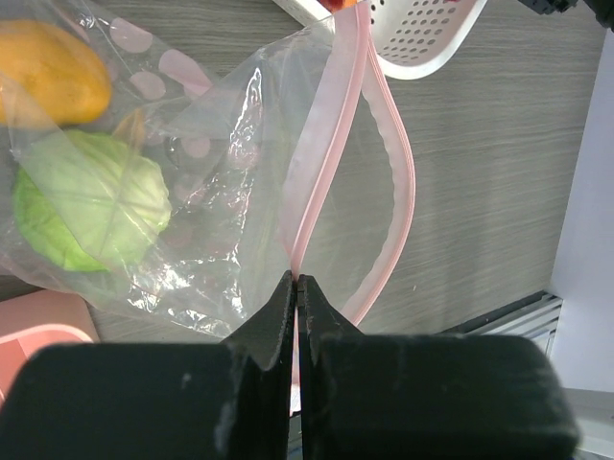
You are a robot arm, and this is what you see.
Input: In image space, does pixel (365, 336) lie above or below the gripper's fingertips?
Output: below
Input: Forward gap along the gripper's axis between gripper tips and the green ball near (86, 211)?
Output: 8.9 cm
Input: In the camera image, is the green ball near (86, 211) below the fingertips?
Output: no
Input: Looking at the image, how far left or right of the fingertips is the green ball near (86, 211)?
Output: 14.3 cm left
